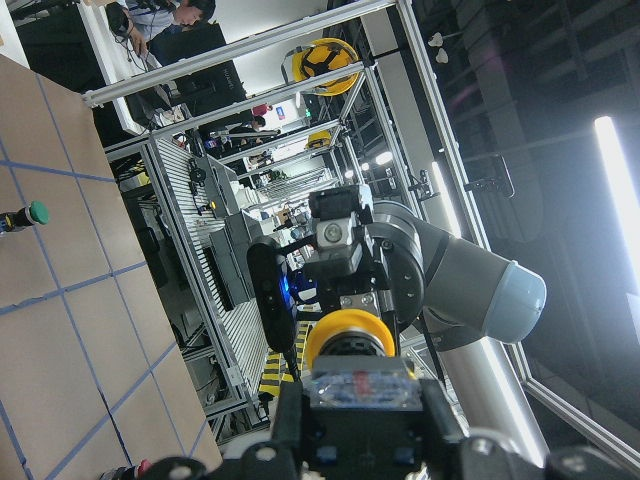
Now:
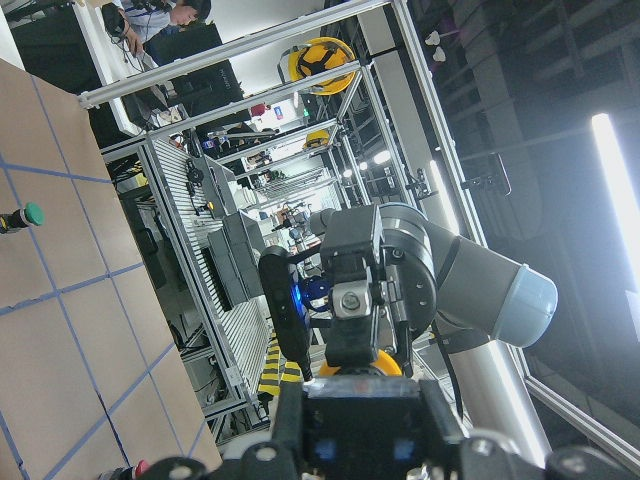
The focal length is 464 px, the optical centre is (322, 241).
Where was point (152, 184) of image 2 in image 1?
[155, 183]
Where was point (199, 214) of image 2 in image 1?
[201, 214]
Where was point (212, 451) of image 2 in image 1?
[213, 451]
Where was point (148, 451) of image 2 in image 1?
[150, 450]
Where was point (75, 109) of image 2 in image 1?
[79, 108]
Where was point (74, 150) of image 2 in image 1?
[78, 149]
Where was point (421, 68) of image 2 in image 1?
[425, 69]
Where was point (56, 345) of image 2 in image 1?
[60, 344]
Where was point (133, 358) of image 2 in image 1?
[135, 357]
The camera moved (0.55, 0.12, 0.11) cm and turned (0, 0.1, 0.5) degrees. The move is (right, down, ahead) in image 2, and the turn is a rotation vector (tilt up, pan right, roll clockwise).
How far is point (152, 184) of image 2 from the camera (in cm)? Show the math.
Same point in image 1: (155, 183)
Lens distortion: small
Without the rotation = (155, 183) rotated by (0, -0.1, -0.5) degrees = (154, 184)
Disparity in x = 154 − 152 = 2 px, too small to triangulate
Depth by eye ≈ 183.5 cm
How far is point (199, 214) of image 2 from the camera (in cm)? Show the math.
Same point in image 1: (201, 214)
Lens distortion: small
Without the rotation = (201, 214) rotated by (0, -0.1, -0.5) degrees = (200, 215)
Disparity in x = 200 − 199 = 1 px, too small to triangulate
Depth by eye ≈ 221.8 cm
